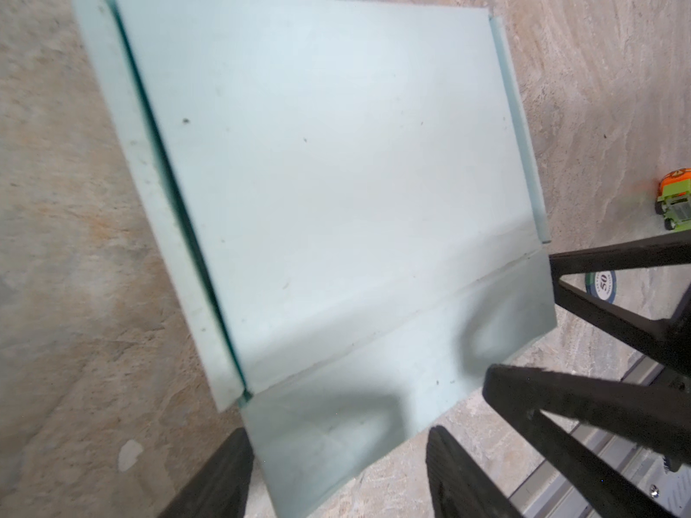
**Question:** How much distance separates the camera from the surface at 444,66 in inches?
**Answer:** 4.6 inches

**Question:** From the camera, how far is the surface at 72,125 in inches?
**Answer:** 3.9 inches

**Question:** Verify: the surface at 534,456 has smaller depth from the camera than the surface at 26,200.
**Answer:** no

